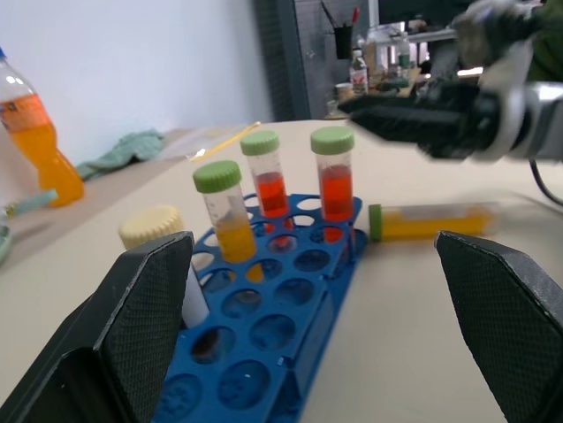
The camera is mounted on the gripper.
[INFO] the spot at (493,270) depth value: 7.3 centimeters
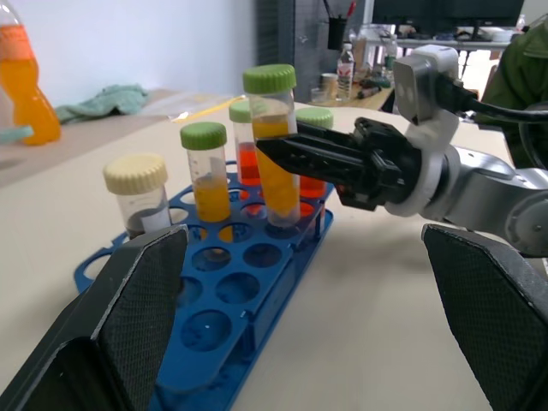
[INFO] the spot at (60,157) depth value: 51.6 centimeters
